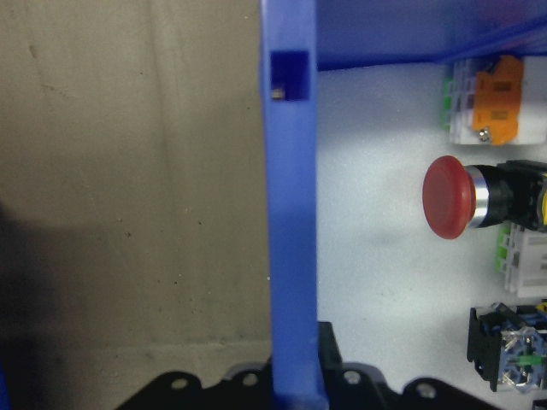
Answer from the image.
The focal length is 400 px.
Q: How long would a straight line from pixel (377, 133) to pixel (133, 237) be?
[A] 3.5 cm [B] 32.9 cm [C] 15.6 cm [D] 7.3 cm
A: [C]
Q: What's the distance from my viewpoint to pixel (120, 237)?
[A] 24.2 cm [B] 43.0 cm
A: [A]
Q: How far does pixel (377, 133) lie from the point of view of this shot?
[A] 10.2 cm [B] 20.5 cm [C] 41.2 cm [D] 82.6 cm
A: [B]
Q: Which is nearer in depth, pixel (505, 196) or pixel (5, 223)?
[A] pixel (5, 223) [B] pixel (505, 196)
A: [B]
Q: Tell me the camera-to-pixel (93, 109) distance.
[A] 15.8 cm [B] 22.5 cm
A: [B]
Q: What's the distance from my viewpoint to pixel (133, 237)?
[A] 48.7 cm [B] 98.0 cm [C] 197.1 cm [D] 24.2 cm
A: [D]
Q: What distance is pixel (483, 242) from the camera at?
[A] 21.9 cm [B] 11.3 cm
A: [A]
